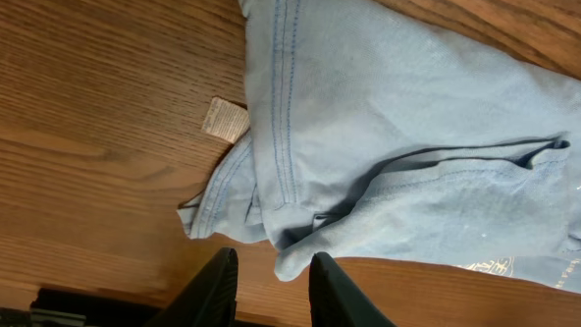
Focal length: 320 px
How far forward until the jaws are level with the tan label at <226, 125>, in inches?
4.4
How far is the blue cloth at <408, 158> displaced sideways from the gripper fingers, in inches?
3.3 right
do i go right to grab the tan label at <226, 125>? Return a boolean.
False
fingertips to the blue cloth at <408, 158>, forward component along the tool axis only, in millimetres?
104
